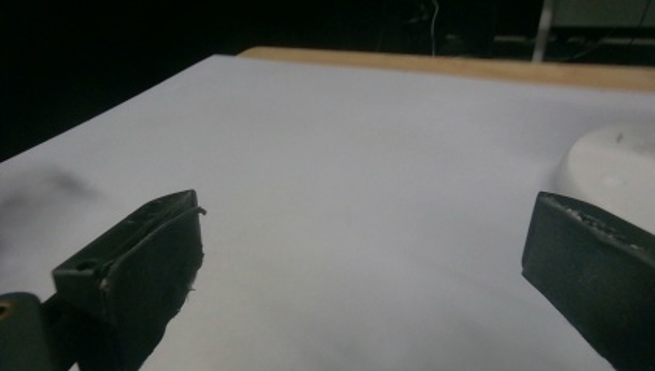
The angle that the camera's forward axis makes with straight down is 51 deg.
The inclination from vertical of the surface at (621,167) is 87 deg.
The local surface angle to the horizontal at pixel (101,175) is 0 deg.
